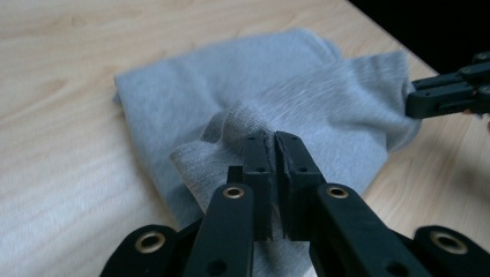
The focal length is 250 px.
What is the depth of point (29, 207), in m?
0.134
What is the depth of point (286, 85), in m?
0.169
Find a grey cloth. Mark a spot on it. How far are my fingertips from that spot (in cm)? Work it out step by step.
Where the fingertips would meet: pixel (266, 155), depth: about 11.4 cm
Grey cloth: pixel (190, 118), depth: about 18.9 cm
Forward = object depth - fingertip depth = 18.9 - 11.4 = 7.5 cm
Right of the fingertips: about -5.1 cm
Down from the fingertips: about -2.3 cm
Straight-line distance = sqrt(forward^2 + right^2 + down^2) = sqrt(7.5^2 + (-5.1)^2 + (-2.3)^2) = 9.4 cm
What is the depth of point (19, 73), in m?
0.172
